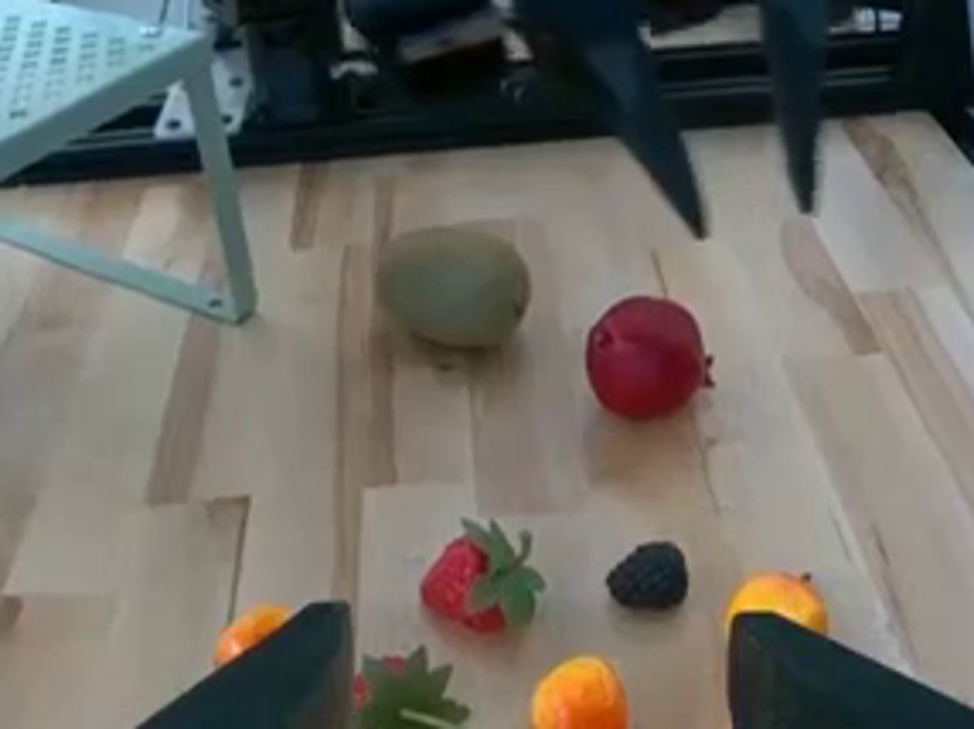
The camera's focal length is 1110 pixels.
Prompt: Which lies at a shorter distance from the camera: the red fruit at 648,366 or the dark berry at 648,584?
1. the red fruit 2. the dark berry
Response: 2. the dark berry

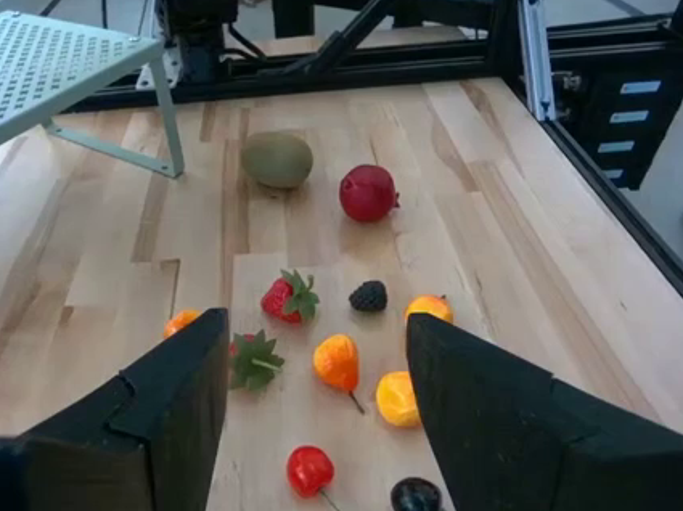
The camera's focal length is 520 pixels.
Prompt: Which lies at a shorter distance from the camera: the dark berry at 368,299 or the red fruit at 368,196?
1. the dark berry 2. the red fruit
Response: 1. the dark berry

